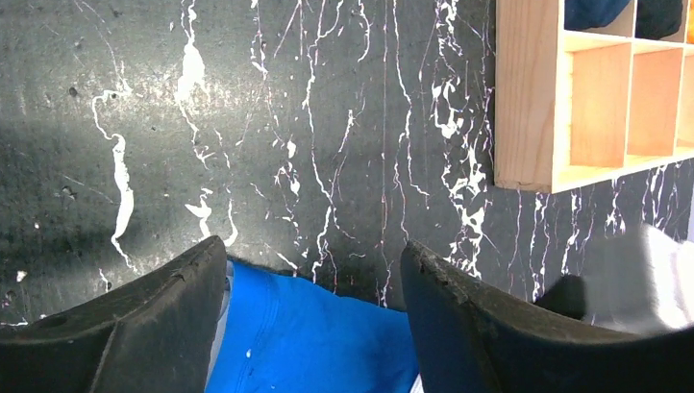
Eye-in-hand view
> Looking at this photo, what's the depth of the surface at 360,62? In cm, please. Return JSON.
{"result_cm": 26.1}
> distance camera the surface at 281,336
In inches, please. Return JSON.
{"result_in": 9.5}
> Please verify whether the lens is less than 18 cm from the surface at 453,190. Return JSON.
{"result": false}
